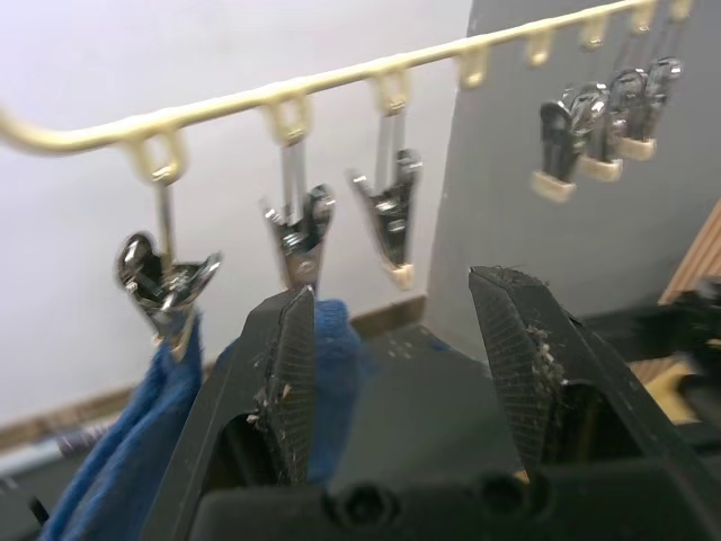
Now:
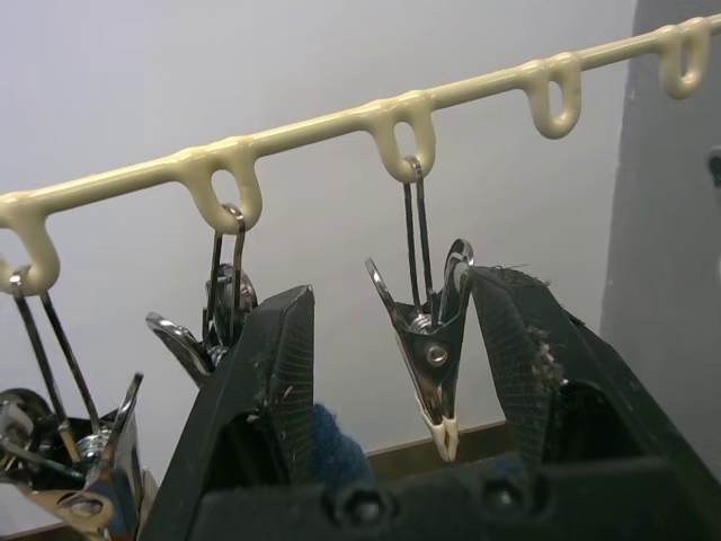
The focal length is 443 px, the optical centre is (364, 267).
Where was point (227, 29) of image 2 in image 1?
out of view
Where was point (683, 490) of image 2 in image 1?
on the gripper
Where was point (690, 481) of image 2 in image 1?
on the gripper
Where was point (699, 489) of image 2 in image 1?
on the gripper
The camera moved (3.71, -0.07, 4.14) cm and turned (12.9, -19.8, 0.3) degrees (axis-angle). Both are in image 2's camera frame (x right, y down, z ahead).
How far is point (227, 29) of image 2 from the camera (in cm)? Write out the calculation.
Match in image 1: out of view, so can't triangulate
Estimated depth ≈ 61.9 cm
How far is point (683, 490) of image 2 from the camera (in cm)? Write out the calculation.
Match in image 1: it moves with the camera, so can't triangulate
Estimated depth ≈ 5.1 cm
